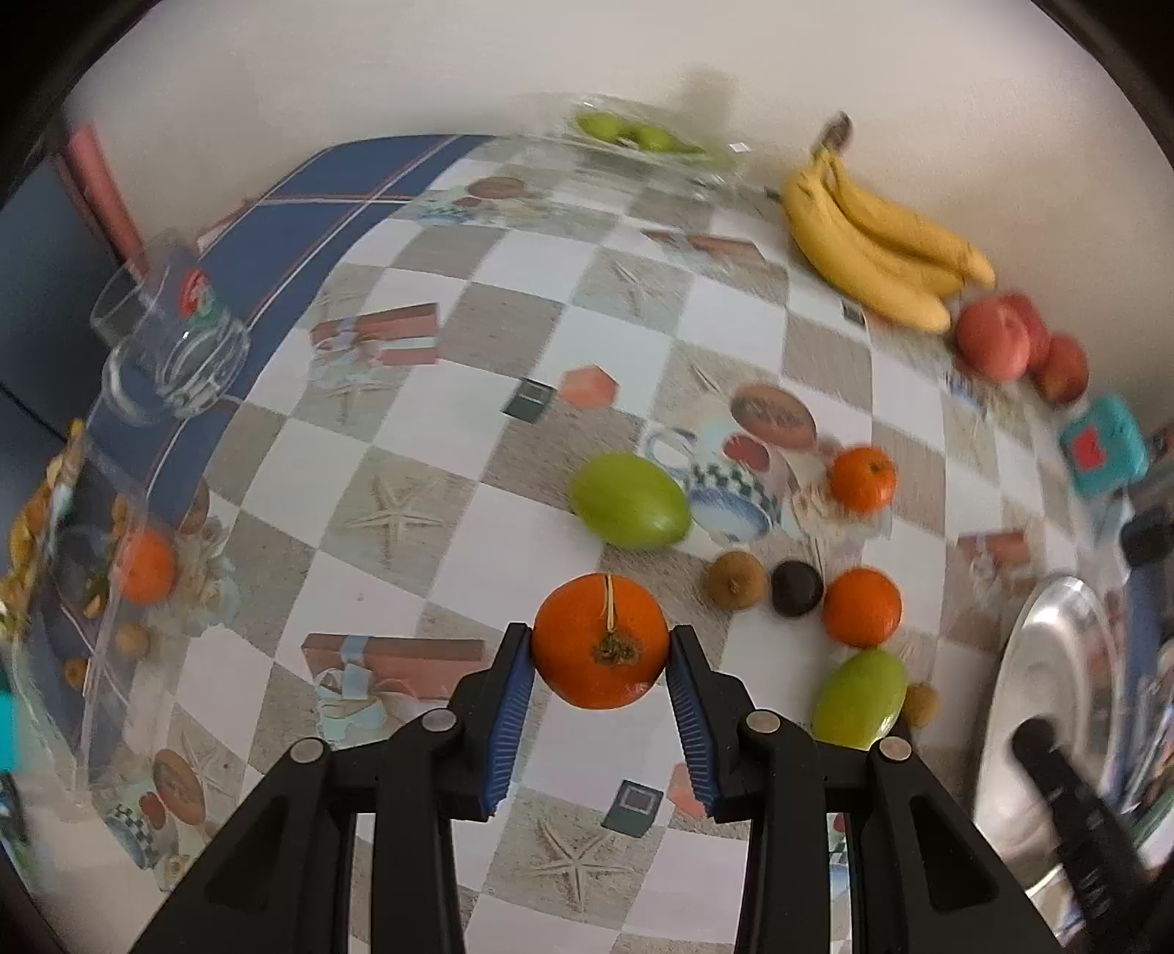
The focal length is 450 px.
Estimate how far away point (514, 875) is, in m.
0.150
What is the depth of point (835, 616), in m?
0.178
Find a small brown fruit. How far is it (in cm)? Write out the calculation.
Location: (736, 582)
Endpoints: (702, 581), (767, 581)
Size in the image = 767 - 702 = 65 px
Physical size ≈ 2.8 cm
Distance from the camera = focal length * physical size / size in the image = 450 * 2.8 / 65 = 19.4 cm
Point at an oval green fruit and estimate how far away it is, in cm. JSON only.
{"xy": [629, 500], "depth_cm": 17.8}
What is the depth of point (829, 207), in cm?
25.8
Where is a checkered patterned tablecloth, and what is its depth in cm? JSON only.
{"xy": [412, 470], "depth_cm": 21.1}
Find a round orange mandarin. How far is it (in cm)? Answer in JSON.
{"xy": [600, 641], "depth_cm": 10.1}
